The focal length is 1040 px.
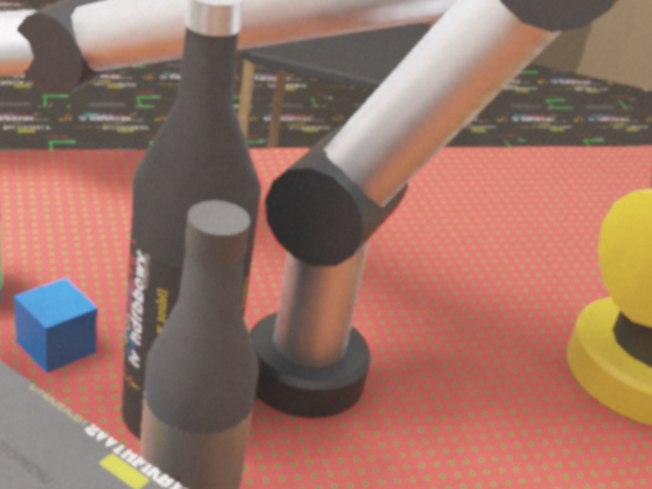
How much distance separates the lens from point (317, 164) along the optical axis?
63.3 centimetres

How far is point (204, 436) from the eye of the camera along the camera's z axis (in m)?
0.539

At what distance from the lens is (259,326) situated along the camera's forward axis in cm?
74.9

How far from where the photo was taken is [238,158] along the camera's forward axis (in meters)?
0.585

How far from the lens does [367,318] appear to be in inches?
32.86

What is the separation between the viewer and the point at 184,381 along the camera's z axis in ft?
1.715

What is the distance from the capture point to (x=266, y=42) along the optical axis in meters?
0.695

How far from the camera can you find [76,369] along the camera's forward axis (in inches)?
28.80
